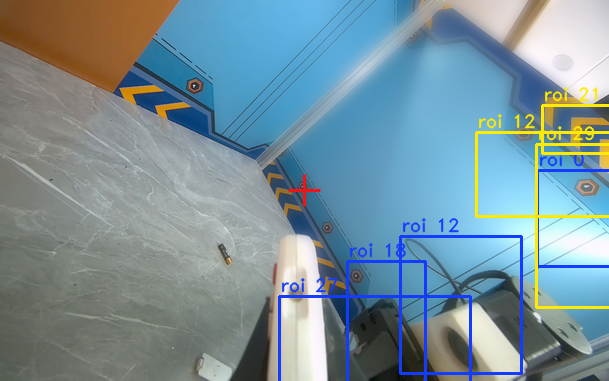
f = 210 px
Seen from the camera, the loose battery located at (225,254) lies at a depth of 18 inches.
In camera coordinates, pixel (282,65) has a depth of 27 inches.
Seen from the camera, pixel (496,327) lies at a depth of 5 inches.
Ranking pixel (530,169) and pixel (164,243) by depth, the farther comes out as pixel (530,169).
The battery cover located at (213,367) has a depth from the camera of 12 inches.
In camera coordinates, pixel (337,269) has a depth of 33 inches.
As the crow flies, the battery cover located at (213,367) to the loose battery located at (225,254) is 7 inches.
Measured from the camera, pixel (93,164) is 14 inches away.
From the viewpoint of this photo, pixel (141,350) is 10 inches away.
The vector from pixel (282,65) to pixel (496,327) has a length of 29 inches.
